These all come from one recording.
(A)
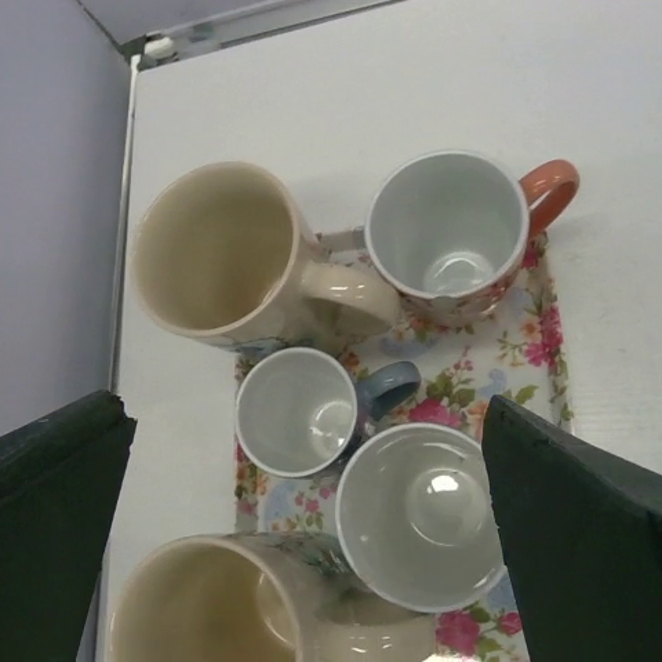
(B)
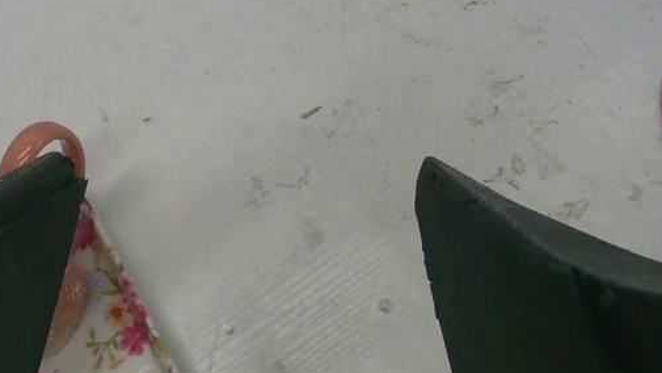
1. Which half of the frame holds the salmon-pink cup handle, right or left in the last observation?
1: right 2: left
2
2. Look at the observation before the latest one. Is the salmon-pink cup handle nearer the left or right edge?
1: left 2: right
2
